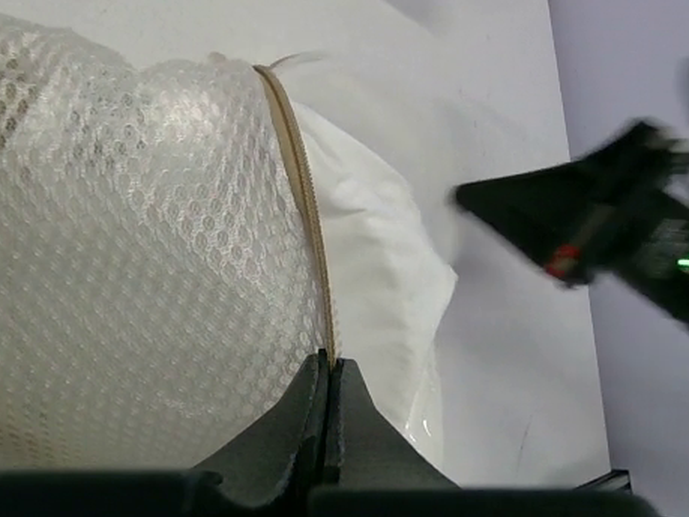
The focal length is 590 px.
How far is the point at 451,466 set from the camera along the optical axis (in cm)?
44.3

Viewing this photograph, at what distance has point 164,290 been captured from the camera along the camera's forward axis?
16.4cm

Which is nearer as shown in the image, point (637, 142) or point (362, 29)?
point (637, 142)

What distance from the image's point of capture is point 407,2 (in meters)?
0.530

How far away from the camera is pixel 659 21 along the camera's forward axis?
0.781 m

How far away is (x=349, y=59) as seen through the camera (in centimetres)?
44.4

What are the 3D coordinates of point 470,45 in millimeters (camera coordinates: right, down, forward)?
(130, -217, 613)

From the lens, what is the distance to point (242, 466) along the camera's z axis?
79mm

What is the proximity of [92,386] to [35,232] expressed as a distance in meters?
0.046

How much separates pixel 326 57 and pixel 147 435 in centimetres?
32.0

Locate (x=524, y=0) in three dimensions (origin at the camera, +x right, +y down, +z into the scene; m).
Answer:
(0.232, -0.330, 0.769)

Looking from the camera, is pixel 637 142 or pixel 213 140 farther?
pixel 637 142

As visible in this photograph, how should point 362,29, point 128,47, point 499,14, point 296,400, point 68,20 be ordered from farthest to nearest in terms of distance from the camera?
point 499,14, point 362,29, point 128,47, point 68,20, point 296,400

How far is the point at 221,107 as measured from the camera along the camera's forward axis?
0.176m

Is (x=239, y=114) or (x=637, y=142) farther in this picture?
(x=637, y=142)

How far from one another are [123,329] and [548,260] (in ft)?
0.787

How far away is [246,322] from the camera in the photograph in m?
0.166

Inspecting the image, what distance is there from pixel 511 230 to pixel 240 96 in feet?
0.727

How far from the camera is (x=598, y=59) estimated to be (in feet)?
2.719

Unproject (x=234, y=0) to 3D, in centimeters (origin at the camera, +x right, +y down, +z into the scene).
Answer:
(-6.6, -15.5, 36.6)

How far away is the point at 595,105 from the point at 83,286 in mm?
814

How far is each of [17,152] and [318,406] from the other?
0.107m

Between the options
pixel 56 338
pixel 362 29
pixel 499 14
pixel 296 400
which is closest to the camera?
pixel 296 400
